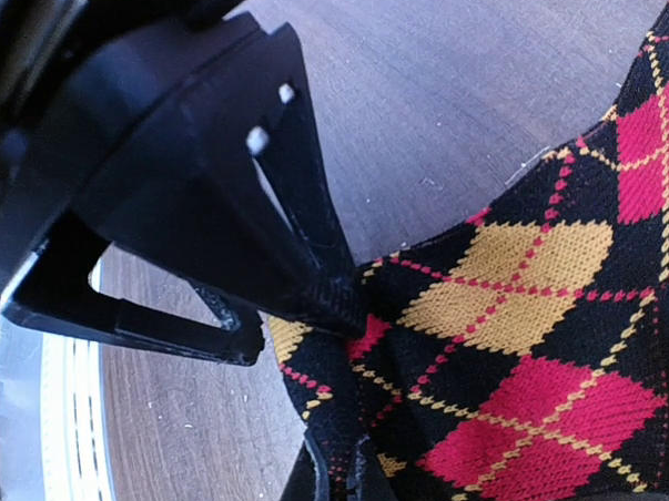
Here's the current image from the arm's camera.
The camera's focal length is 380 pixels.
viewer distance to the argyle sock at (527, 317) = 7.8 centimeters.
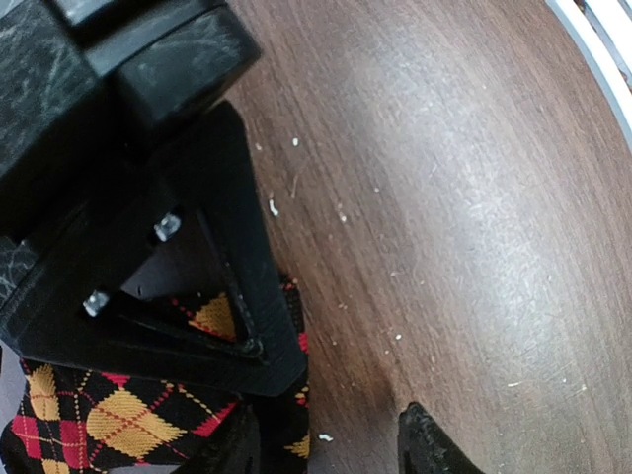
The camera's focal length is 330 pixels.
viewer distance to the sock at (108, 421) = 11.4 centimeters.
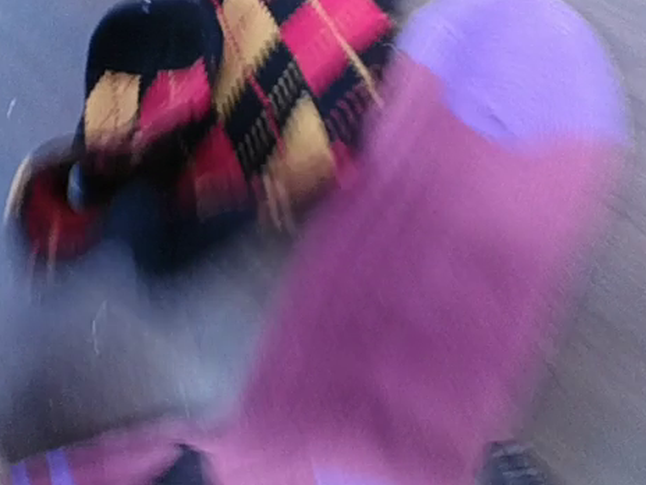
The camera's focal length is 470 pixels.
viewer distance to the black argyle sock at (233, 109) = 16.3 centimeters.
